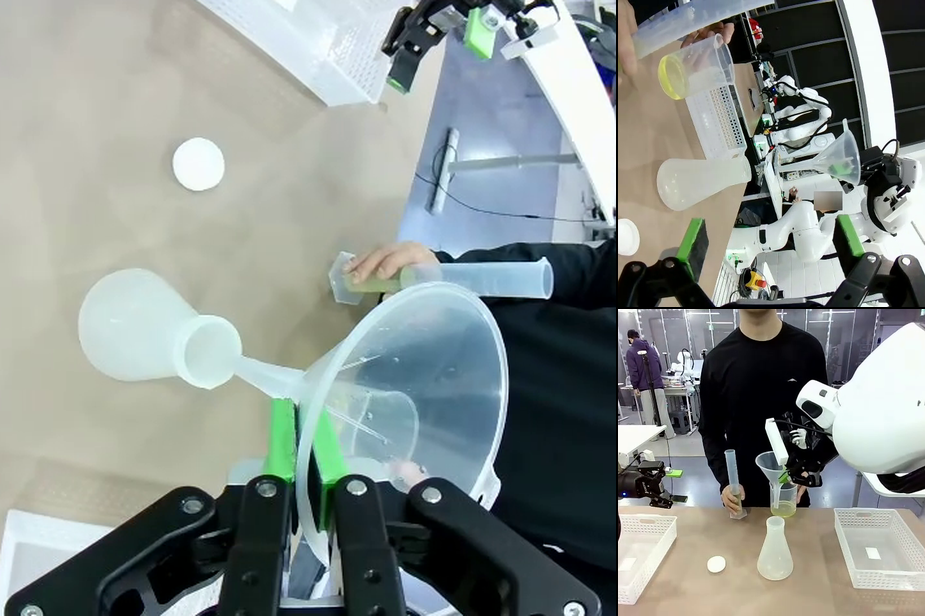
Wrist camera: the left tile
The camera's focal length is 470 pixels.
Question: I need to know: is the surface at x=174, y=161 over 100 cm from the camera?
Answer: No

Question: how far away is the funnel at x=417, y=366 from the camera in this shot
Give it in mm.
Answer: 204 mm

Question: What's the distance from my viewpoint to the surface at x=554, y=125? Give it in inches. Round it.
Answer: 127 in

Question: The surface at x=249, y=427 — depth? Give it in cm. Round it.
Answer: 52 cm

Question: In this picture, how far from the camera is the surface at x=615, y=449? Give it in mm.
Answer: 416 mm

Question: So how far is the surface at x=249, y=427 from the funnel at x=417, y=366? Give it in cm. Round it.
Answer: 36 cm

